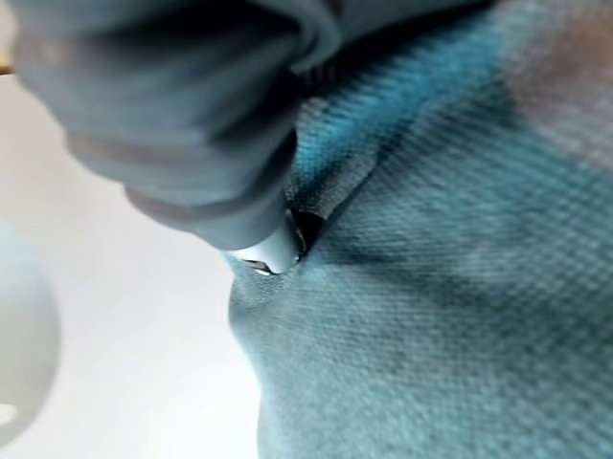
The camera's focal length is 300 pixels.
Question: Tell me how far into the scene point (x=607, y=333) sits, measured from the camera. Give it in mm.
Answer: 77

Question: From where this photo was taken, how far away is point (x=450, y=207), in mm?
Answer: 92

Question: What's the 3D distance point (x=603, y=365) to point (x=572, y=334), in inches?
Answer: 0.4

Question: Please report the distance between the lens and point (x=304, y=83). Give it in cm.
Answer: 8.6

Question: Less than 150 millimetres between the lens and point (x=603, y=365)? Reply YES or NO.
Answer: YES

